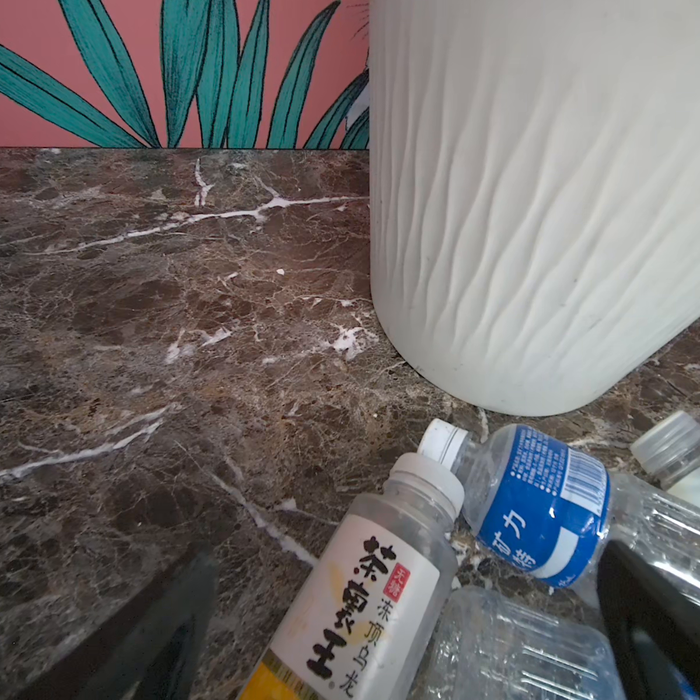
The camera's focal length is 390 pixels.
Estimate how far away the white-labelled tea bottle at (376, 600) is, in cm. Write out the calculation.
Actual span: about 5.4 cm
Edges: (315, 565), (431, 632)
Span in pixels = sqrt((431 - 315)^2 + (632 - 565)^2) = 134 px
Depth = focal length * actual span / span in pixels = 390 * 5.4 / 134 = 15.7 cm
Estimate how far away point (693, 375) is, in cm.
31.4
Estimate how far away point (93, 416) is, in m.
0.234
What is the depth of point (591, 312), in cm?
17.9
